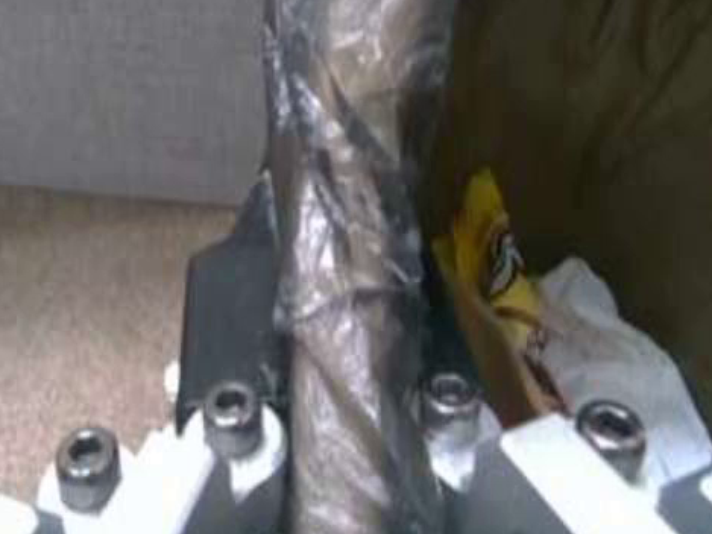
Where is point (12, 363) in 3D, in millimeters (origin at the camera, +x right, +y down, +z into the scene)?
(-240, 52, 490)

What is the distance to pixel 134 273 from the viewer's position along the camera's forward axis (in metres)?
0.536

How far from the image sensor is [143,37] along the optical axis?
0.460 meters

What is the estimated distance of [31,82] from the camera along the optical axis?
471mm

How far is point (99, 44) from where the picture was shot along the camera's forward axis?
46.0 cm

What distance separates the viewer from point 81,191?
553mm

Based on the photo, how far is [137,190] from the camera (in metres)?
0.554

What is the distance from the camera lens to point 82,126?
50.5 centimetres

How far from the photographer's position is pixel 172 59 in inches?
18.76

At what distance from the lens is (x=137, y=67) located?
476mm
